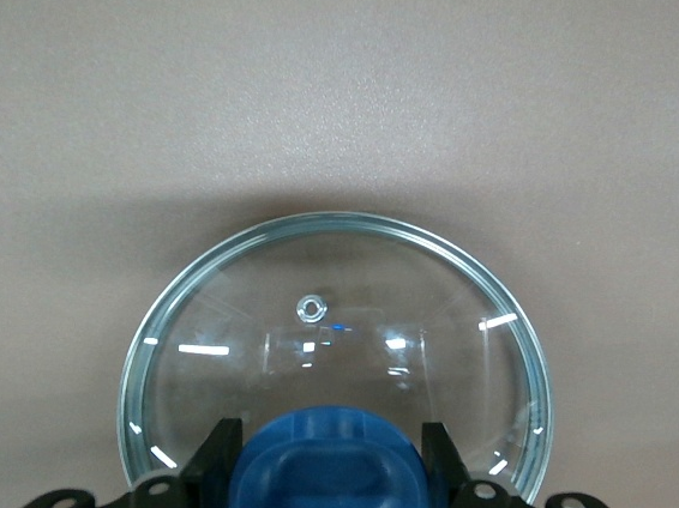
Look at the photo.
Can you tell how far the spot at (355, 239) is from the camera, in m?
0.187
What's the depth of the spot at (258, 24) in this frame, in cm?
17.5
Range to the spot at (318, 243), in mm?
187
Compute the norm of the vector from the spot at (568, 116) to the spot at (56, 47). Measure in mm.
195
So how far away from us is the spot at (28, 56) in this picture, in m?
0.174
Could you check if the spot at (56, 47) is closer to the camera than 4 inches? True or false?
False.
